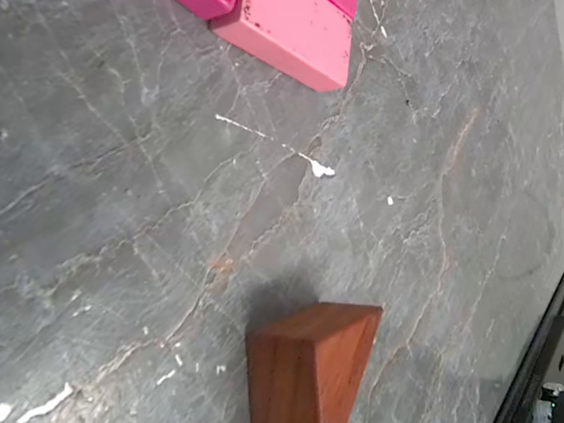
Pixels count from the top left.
Comparing how far pixel <208, 56> and pixel <503, 171> are from the camera, the farther is pixel <503, 171>.
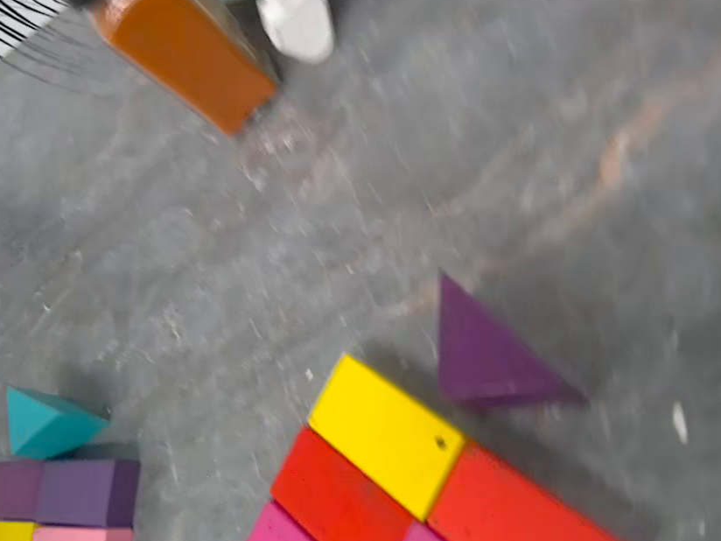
Comparing how far the purple wedge at <484, 352> and pixel <547, 235> are from the camera, the farther is pixel <547, 235>.
